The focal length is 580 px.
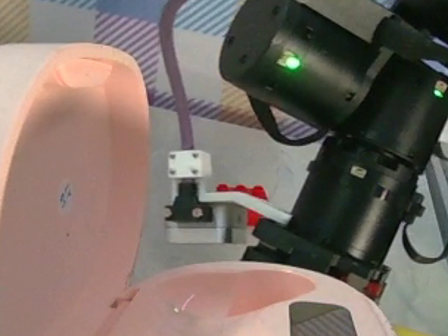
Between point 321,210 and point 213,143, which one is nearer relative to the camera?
point 321,210

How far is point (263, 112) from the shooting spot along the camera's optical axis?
0.316 metres

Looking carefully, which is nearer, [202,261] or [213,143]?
[202,261]

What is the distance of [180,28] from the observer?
2.366 feet

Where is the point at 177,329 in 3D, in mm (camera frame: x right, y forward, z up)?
(-6, 73, -20)

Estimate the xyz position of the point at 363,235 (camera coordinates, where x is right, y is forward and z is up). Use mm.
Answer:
(70, 291, -34)

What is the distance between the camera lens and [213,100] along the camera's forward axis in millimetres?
759

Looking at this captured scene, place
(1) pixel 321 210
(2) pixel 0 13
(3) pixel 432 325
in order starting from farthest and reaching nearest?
(2) pixel 0 13
(3) pixel 432 325
(1) pixel 321 210

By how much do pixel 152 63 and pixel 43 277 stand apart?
70.0cm

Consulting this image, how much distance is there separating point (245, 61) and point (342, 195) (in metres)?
0.085

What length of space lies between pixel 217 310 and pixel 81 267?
2.0 centimetres

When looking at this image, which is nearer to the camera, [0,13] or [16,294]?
[16,294]

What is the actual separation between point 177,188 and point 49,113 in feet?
0.847

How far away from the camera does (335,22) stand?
26.4 cm

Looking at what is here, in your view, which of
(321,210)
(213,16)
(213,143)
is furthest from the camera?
(213,16)

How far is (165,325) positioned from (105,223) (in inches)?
0.93

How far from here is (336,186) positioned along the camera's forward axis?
29.7 cm

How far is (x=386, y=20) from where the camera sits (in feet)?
0.879

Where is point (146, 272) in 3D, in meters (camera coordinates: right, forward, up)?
(-0.057, 0.433, -0.077)

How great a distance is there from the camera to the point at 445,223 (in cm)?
56.0

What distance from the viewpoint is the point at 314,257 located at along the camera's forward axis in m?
0.272

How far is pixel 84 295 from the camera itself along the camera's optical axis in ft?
0.269
